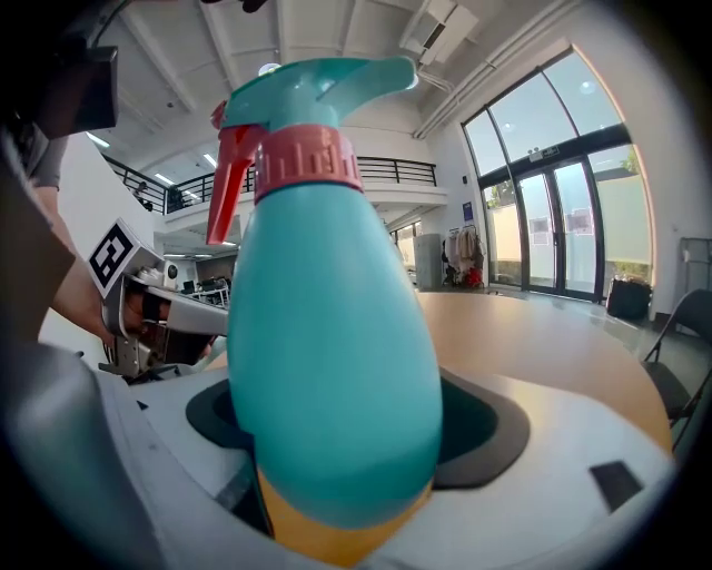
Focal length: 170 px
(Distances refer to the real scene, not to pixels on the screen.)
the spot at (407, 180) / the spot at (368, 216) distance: 4.87 m
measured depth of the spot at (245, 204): 3.02 m
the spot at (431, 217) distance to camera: 4.73 m
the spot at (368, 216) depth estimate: 0.15 m
